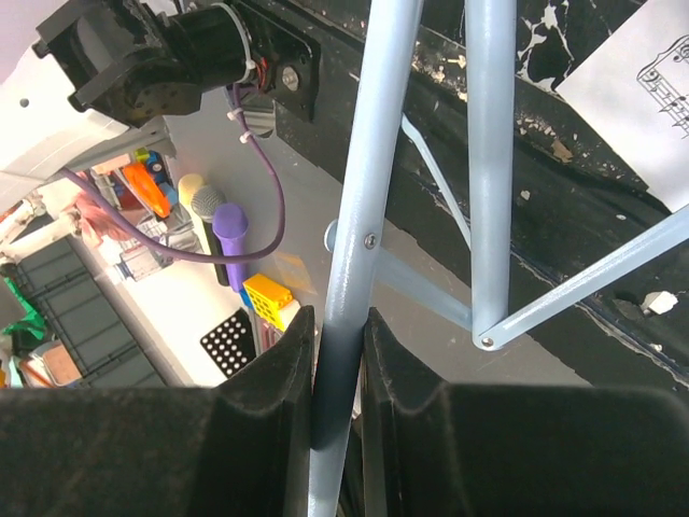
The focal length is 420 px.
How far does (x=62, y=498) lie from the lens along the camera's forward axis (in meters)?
0.03

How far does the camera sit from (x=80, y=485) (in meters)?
0.03

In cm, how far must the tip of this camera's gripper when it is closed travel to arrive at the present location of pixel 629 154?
15.9

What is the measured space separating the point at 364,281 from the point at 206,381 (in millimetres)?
2056

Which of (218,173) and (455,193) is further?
(218,173)

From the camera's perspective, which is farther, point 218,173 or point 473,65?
point 218,173

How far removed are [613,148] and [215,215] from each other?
1.598 feet

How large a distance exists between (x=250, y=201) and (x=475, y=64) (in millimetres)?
431

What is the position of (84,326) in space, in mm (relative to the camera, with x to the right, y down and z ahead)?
(-1377, 338, 2210)

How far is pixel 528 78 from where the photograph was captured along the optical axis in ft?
0.70

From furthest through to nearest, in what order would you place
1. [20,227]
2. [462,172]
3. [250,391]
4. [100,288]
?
[100,288] → [20,227] → [462,172] → [250,391]

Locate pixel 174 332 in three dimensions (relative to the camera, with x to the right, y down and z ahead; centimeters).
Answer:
(-87.3, 35.6, 216.0)

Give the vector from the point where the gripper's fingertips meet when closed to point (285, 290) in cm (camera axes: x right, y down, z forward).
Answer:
(-8.5, 2.0, 46.9)

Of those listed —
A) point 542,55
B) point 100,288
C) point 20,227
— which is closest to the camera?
point 542,55

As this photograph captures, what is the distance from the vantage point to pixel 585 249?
0.24 metres

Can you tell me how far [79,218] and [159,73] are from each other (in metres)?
1.11

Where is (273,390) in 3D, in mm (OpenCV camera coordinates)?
(-13, 23, 77)

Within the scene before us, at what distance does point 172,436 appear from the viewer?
0.102ft

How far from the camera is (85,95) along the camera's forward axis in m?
0.29

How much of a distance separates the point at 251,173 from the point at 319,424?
44.1 centimetres

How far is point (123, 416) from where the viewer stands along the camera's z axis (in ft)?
0.10

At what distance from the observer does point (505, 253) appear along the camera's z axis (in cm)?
20.5

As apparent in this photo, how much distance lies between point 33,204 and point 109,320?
1.28 metres

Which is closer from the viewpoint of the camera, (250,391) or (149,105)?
(250,391)

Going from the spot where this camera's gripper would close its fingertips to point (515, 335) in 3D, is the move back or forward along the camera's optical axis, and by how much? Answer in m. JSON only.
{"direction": "forward", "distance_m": 0.066}

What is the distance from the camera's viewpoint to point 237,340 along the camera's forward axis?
205.1cm

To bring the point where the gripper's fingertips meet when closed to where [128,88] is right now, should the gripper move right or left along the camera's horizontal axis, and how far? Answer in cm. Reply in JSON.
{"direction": "left", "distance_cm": 15.1}
